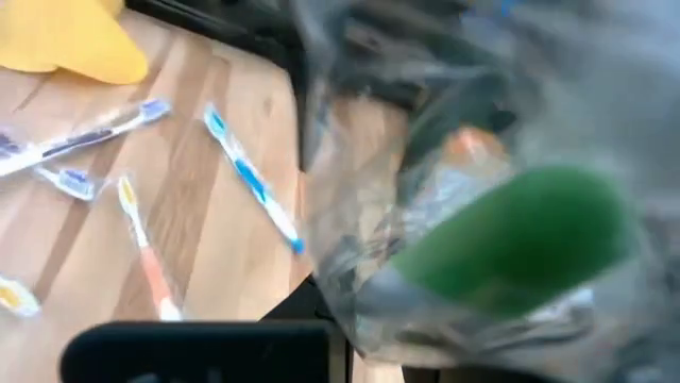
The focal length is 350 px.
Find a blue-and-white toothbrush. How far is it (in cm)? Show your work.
Position in the image: (216, 123)
Edges: (205, 109), (302, 250)
Size in the image = √((302 - 205)² + (250 - 109)²) = 171 px
Physical size ≈ 18.9 cm
Depth = focal length × physical size / size in the image = 350 × 18.9 / 171 = 38.7 cm
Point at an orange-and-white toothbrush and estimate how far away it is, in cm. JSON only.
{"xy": [166, 307], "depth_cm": 26.8}
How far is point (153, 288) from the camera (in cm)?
27.4
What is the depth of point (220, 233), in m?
0.325
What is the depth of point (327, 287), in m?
0.072
